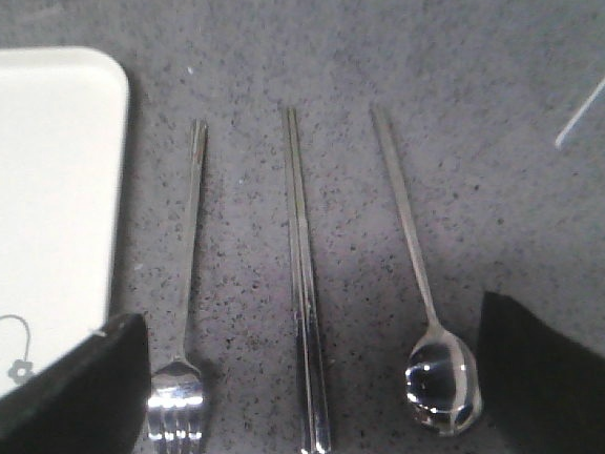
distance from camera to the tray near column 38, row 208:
11.0 inches
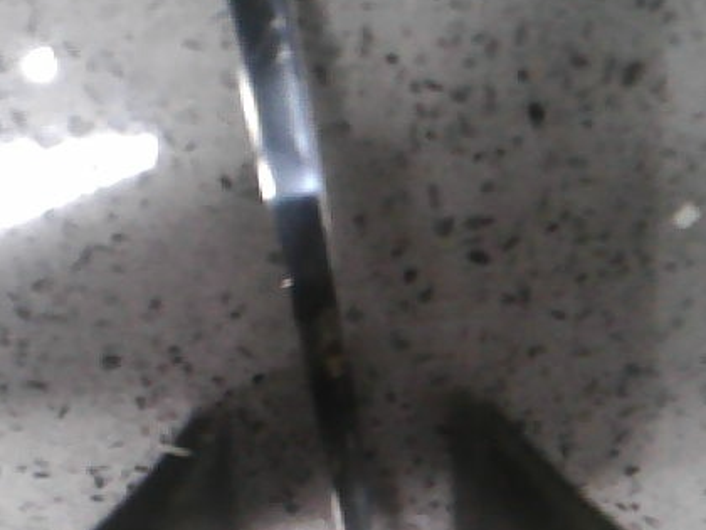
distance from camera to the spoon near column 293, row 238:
4.4 inches
